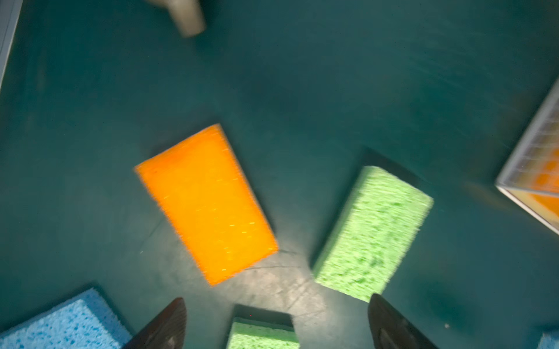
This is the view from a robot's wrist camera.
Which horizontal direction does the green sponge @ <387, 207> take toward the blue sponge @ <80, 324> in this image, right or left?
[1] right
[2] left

2

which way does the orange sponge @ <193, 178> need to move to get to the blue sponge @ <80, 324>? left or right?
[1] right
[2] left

2

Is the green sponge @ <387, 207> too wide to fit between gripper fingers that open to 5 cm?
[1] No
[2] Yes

2

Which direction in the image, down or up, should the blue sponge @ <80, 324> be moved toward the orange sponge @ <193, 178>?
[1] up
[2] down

1

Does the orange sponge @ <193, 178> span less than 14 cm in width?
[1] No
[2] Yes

2

